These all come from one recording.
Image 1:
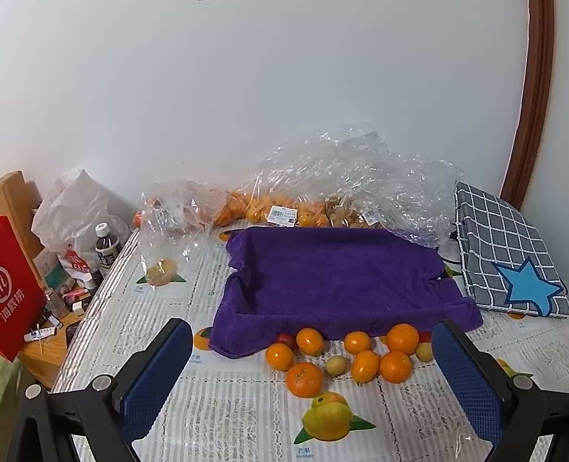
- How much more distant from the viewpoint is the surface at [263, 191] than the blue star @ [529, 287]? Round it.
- ~22 centimetres
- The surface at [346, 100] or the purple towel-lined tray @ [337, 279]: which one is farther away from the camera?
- the surface at [346, 100]
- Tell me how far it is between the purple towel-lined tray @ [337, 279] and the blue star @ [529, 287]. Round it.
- ~37 centimetres
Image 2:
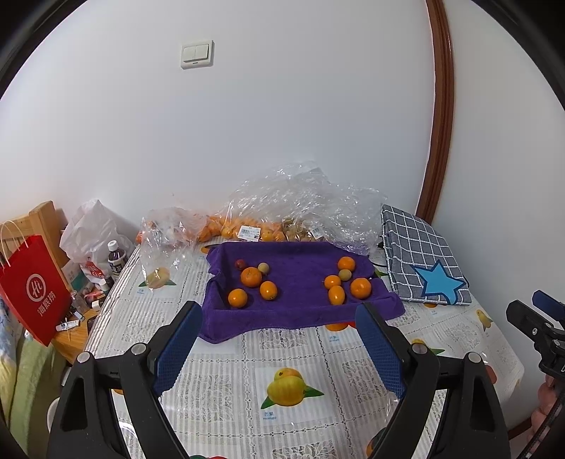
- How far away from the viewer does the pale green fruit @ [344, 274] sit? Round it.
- ~44 centimetres
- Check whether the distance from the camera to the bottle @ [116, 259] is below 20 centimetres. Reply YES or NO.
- NO
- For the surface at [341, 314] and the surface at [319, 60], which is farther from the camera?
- the surface at [319, 60]
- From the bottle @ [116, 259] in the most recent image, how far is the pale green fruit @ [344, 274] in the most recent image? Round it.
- ~58 centimetres
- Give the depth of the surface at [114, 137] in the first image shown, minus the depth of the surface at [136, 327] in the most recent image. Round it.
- 28 centimetres
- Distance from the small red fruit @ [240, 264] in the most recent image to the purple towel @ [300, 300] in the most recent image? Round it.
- ~15 centimetres
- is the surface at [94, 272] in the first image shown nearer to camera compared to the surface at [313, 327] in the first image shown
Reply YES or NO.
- NO
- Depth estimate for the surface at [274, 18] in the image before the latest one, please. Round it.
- ~47 centimetres
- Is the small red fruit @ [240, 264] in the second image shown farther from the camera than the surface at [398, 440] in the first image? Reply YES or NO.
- YES
